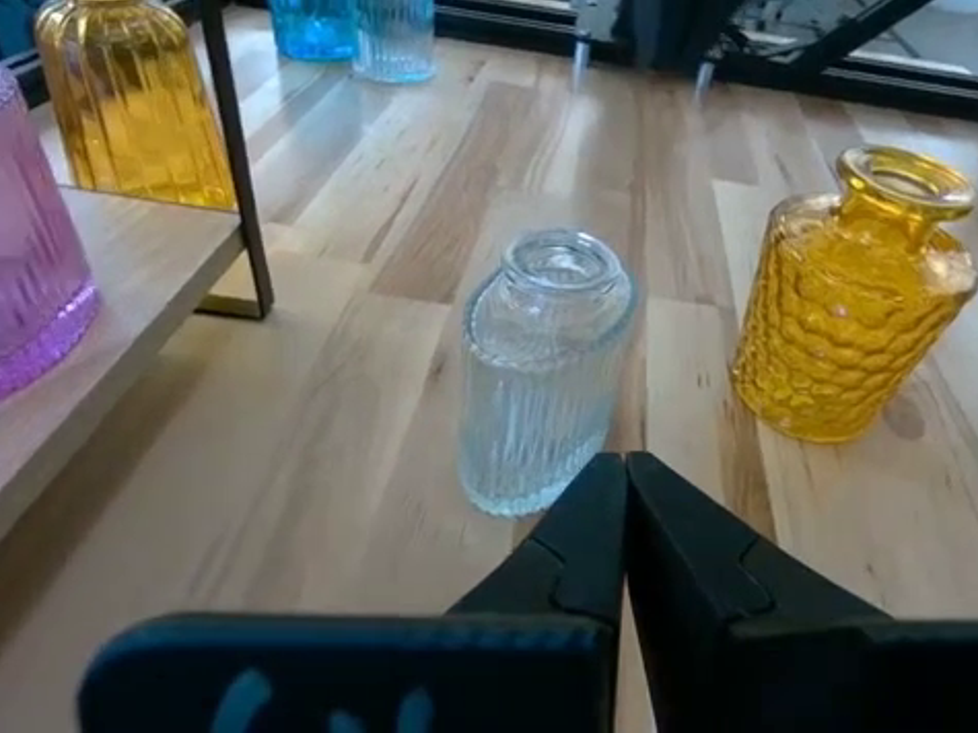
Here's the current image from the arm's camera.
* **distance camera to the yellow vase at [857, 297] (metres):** 0.22
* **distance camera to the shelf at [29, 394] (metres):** 0.18
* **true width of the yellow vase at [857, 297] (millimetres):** 70
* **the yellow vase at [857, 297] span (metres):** 0.11
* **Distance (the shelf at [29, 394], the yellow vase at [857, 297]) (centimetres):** 24
